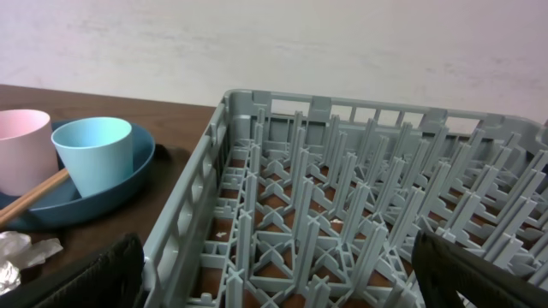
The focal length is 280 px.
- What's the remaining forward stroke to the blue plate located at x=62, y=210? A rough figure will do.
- About 14 cm, forward only.
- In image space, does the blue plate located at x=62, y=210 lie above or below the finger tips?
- The blue plate located at x=62, y=210 appears above the finger tips in the camera image.
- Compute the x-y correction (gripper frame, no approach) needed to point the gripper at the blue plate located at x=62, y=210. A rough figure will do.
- You'd move 20 cm to the left and 9 cm down.
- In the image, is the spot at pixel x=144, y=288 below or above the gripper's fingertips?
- In the image, the spot at pixel x=144, y=288 is below the gripper's fingertips.
